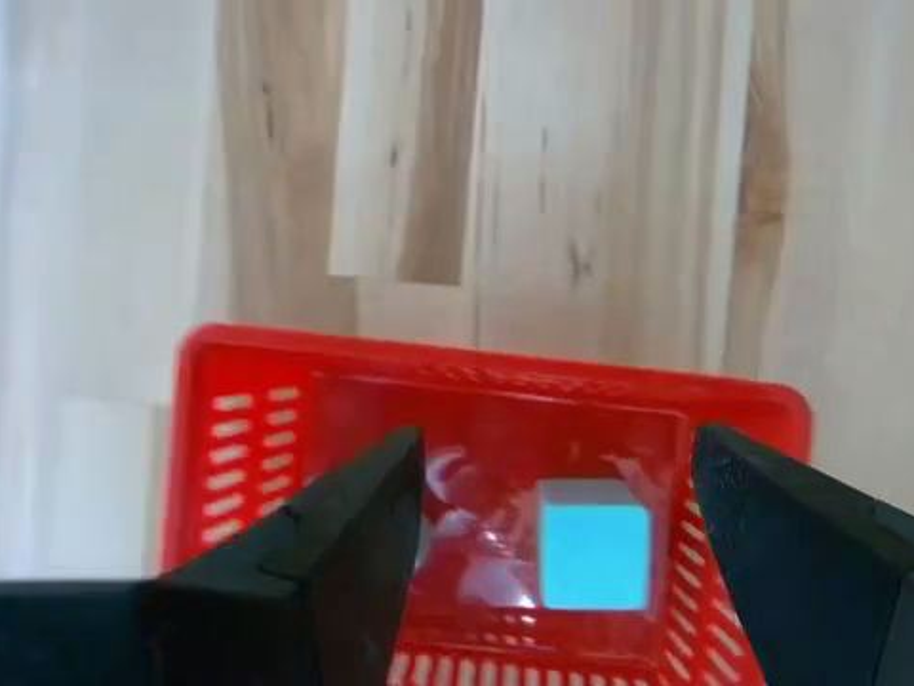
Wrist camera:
1. Work out how much the end effector should move sideways and vertically to point at the small teal block at (593,536).
[a] right by 1 centimeter, down by 5 centimeters
[b] right by 1 centimeter, up by 5 centimeters
a
2. How far does the hand have to reach forward to get level with the small teal block at (593,536)?
[a] 9 centimeters
[b] 5 centimeters
b
